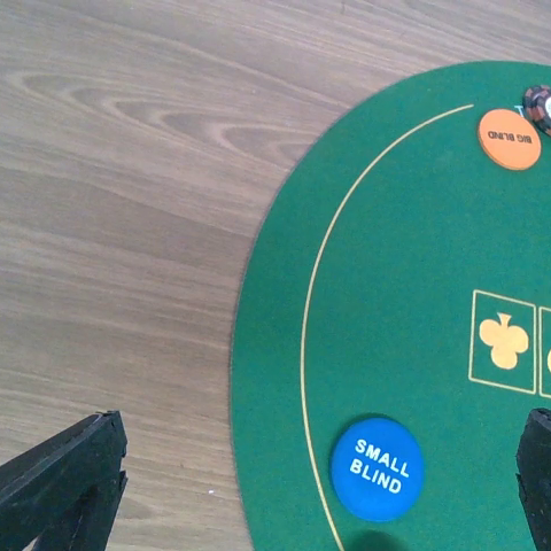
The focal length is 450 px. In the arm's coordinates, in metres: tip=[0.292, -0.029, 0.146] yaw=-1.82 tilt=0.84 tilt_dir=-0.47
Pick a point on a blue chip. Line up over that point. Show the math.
Blue chip: at (378, 471)
Where the gripper would land: (252, 449)
Offset right in the image ≈ 0.062 m
Offset up in the image ≈ -0.011 m
Image right, in the arm's axes = (cos(yaw), sin(yaw)) = (cos(-1.82), sin(-1.82)) = (-0.247, -0.969)
Image up, in the arm's axes = (-sin(yaw), cos(yaw)) = (0.969, -0.247)
Move = offset right × image right + offset up × image up = 0.062 × (-0.247, -0.969) + (-0.011) × (0.969, -0.247) = (-0.026, -0.057) m
Target = tip + move = (0.292, -0.029) + (-0.026, -0.057) = (0.266, -0.086) m
Length of the move = √((-0.026)² + (-0.057)²) = 0.063 m
Lined up already (within 0.02 m)? 0.063 ≥ 0.02, so no
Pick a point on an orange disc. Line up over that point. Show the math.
Orange disc: at (507, 137)
Where the gripper would land: (252, 449)
Offset right in the image ≈ 0.170 m
Offset up in the image ≈ 0.205 m
Image right, in the arm's axes = (cos(yaw), sin(yaw)) = (cos(-1.82), sin(-1.82)) = (-0.247, -0.969)
Image up, in the arm's axes = (-sin(yaw), cos(yaw)) = (0.969, -0.247)
Move = offset right × image right + offset up × image up = 0.170 × (-0.247, -0.969) + 0.205 × (0.969, -0.247) = (0.157, -0.215) m
Target = tip + move = (0.292, -0.029) + (0.157, -0.215) = (0.449, -0.244) m
Length of the move = √(0.157² + (-0.215)²) = 0.266 m
Lined up already (within 0.02 m)? 0.266 ≥ 0.02, so no
